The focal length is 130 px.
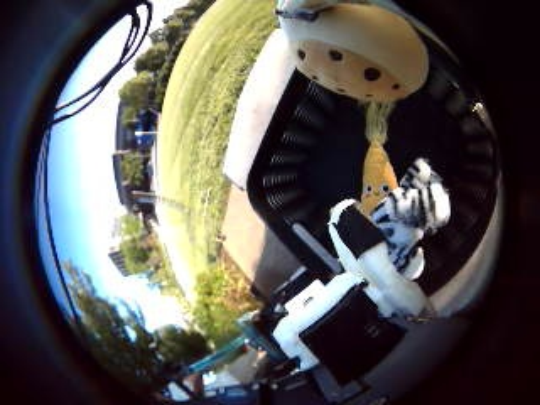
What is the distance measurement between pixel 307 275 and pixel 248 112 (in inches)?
27.58

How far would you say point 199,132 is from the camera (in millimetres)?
1770

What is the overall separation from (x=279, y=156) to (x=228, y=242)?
6.055 feet

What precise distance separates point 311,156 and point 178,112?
153.79 inches

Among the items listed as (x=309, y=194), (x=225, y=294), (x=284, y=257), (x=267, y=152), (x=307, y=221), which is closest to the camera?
(x=267, y=152)

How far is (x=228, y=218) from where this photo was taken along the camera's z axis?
165.0cm

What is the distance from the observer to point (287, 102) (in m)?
0.133

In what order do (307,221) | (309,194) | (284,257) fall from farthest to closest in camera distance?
1. (284,257)
2. (309,194)
3. (307,221)

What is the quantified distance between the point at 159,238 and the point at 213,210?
15.231 feet

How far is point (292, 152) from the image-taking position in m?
0.215

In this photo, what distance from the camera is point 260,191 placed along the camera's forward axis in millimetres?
212

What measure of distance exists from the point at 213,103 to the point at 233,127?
1.579m

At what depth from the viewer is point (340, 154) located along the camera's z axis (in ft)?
0.714

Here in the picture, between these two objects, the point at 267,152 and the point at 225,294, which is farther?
the point at 225,294

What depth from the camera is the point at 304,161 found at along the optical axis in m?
0.258

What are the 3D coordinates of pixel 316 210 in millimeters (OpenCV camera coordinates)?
(99, 23, 256)

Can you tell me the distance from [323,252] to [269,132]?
19.2 cm

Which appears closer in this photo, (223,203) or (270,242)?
(270,242)

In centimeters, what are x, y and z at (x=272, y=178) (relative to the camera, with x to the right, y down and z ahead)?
(0.6, -3.7, 22.5)

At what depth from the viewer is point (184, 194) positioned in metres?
2.901

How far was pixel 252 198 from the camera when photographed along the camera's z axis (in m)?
0.200

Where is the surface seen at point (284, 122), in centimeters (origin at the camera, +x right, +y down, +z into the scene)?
(2.1, -10.3, 15.5)

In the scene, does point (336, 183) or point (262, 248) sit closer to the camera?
point (336, 183)
